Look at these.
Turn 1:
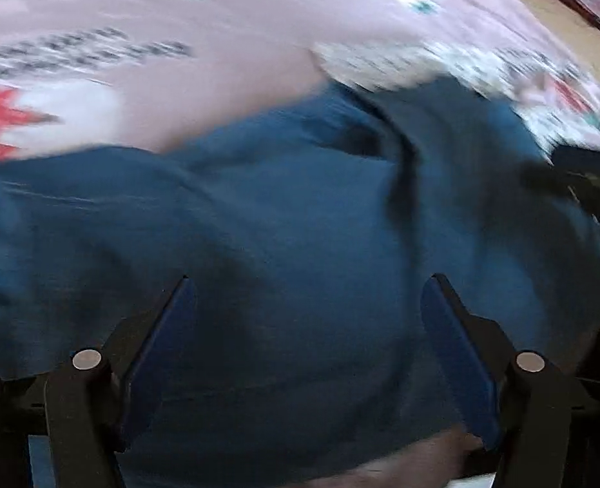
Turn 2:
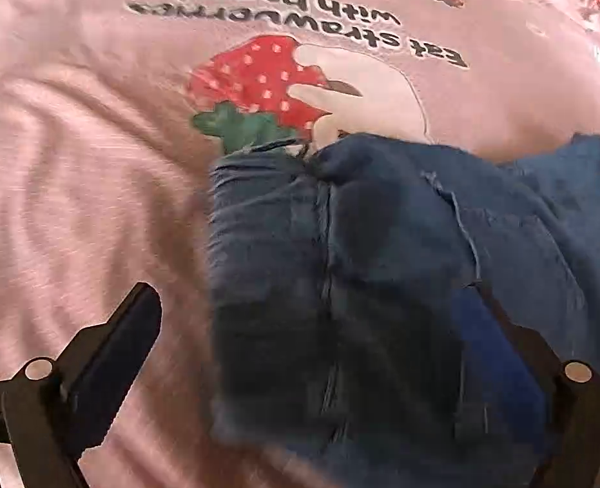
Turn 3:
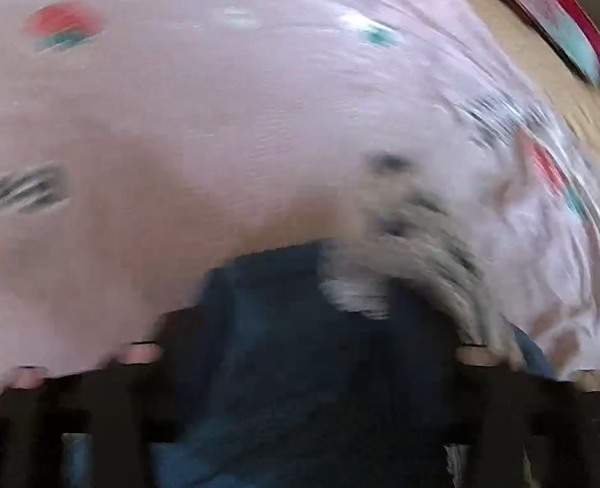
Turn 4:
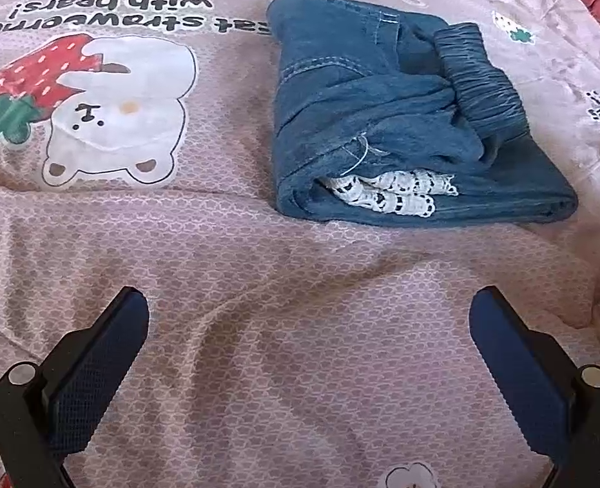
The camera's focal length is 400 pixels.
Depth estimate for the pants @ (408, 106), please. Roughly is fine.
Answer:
0.16 meters.
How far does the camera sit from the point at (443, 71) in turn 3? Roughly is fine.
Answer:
0.38 meters.
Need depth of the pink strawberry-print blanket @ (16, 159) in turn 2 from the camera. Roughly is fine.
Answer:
0.15 meters.
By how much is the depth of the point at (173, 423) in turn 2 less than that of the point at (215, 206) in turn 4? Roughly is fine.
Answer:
0.04 meters.
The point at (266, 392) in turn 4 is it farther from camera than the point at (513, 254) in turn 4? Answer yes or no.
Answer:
No.
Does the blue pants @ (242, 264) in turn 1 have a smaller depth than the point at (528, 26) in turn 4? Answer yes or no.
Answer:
Yes.
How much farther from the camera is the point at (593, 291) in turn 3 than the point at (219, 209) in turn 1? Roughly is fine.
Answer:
0.10 meters.
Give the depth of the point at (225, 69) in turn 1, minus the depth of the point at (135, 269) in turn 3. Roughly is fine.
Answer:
0.12 meters.
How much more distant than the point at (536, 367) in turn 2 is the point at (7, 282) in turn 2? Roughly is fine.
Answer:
0.06 meters.
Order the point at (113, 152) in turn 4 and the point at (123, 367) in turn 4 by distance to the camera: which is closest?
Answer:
The point at (123, 367) in turn 4.
